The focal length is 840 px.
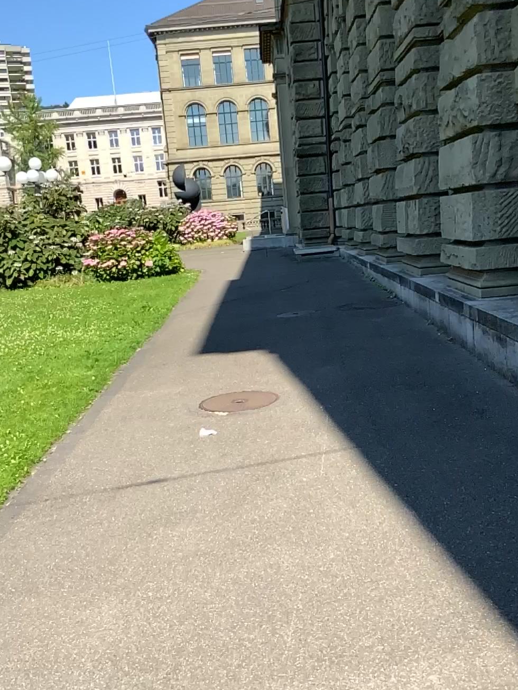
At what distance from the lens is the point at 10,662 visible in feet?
10.2

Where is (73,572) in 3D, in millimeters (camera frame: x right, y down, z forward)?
(-855, 1050, 3894)

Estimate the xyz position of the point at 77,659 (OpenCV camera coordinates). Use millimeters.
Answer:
(-668, 1160, 3100)

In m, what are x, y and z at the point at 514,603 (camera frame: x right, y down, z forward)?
(0.95, 0.97, 3.10)

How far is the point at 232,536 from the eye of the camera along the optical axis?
4.13 meters

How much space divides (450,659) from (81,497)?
8.96 ft

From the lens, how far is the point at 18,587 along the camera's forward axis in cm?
376

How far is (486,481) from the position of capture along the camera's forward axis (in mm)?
4409

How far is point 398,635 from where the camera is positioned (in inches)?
119

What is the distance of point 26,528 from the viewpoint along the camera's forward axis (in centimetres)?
449

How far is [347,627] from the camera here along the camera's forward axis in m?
3.12

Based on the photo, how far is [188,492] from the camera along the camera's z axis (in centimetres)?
482

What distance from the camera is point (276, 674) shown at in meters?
2.85
